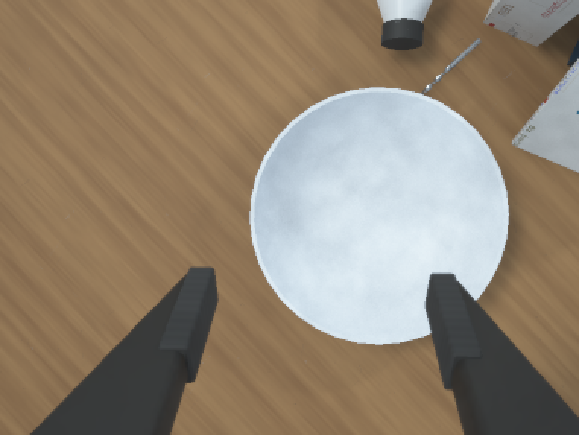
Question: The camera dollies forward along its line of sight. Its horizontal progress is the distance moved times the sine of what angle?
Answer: ~8 degrees

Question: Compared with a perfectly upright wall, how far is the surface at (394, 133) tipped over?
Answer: ~53 degrees

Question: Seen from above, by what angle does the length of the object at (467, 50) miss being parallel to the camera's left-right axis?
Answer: ~43 degrees

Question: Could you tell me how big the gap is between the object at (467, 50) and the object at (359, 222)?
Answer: ~2.5 centimetres

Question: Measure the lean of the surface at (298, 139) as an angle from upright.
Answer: ~36 degrees

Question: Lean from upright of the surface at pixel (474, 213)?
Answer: ~45 degrees

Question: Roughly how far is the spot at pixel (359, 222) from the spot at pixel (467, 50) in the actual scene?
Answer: ~15.5 centimetres

